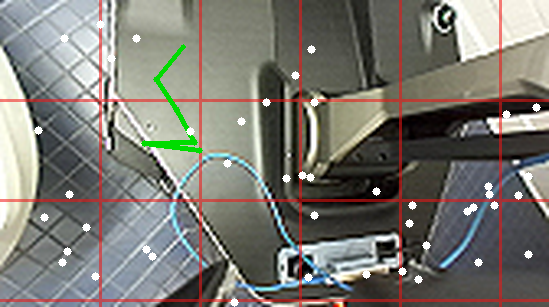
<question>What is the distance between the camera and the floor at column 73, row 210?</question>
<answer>about 24.2 inches</answer>
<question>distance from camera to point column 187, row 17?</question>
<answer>about 16.3 inches</answer>
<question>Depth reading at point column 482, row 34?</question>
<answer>about 33.6 inches</answer>
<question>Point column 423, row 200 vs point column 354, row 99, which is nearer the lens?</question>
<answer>point column 354, row 99</answer>
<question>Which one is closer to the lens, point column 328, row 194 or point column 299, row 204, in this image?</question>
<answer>point column 299, row 204</answer>
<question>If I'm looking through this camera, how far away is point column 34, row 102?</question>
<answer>about 23.3 inches</answer>
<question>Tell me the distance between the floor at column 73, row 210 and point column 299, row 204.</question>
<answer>about 19.9 inches</answer>
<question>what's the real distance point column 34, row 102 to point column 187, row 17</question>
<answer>about 16.4 inches</answer>
